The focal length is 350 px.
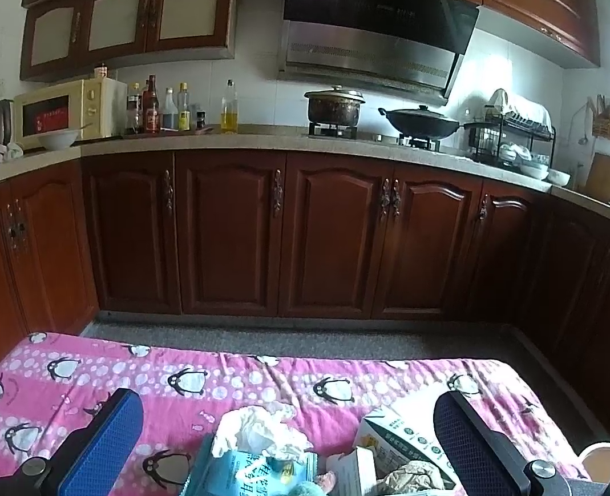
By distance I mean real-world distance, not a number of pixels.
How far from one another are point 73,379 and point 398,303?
1.32 meters

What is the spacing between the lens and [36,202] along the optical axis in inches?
34.50

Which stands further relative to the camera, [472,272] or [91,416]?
[472,272]

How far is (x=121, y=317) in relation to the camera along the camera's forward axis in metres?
1.38

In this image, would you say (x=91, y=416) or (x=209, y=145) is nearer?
(x=91, y=416)

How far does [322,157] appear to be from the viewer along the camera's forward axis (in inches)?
49.14

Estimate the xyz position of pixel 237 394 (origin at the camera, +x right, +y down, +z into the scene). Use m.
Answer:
(-0.083, 0.180, 0.402)

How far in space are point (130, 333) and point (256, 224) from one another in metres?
0.71

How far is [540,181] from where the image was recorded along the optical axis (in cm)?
133.5

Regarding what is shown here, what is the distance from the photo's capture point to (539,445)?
32.3 cm

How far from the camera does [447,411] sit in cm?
9.9

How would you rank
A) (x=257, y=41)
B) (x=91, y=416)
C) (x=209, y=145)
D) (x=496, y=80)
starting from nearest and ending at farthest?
(x=91, y=416) → (x=209, y=145) → (x=257, y=41) → (x=496, y=80)

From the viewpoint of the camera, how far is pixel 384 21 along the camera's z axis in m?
1.38

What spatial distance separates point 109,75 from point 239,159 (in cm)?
99.8

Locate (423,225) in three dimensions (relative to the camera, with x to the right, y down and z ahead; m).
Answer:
(0.474, -0.101, 1.368)

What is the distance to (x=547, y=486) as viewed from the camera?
0.05 meters

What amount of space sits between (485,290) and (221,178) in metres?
1.26

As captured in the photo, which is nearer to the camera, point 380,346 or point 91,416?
point 91,416

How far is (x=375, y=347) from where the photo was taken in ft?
4.67

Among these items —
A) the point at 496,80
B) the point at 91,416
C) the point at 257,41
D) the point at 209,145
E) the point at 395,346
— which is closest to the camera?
the point at 91,416

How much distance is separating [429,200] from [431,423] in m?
1.12

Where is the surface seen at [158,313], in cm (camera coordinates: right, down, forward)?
(-62.1, 26.4, 138.8)

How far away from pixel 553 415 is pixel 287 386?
1252mm
